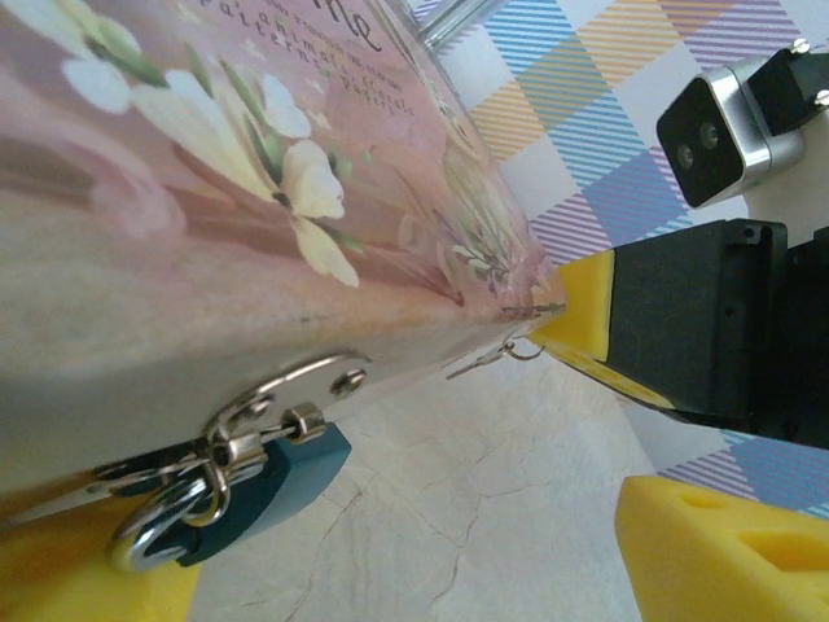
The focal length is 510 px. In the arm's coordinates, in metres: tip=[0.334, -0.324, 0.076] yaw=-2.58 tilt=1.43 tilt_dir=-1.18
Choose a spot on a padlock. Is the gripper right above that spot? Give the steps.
Padlock: at (259, 493)
Where the gripper would land: (219, 588)
Offset right in the picture ≈ -0.024 m (measured parallel to the ground, though from here the point appears right of the landing spot)
Offset up in the picture ≈ -0.005 m (measured parallel to the ground, though from here the point appears above the landing spot)
Picture right, in the arm's axes = (cos(yaw), sin(yaw)) = (cos(-2.58), sin(-2.58)) = (-0.846, -0.533)
Picture up, in the arm's axes = (-sin(yaw), cos(yaw)) = (0.533, -0.846)
Move = offset right × picture right + offset up × picture up = -0.024 × (-0.846, -0.533) + (-0.005) × (0.533, -0.846) = (0.018, 0.017) m
New position = tip + move = (0.334, -0.324) + (0.018, 0.017) = (0.352, -0.307) m
Distance to move = √(0.018² + 0.017²) = 0.025 m
Lined up (within 0.02 m)? 0.025 ≥ 0.02, so no
